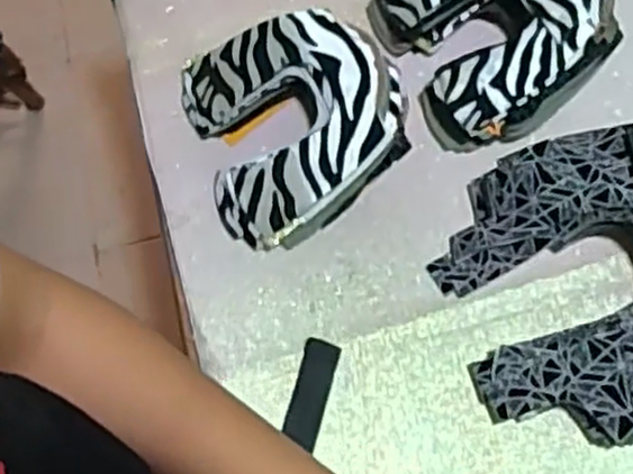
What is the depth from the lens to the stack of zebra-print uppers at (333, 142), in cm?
62.2
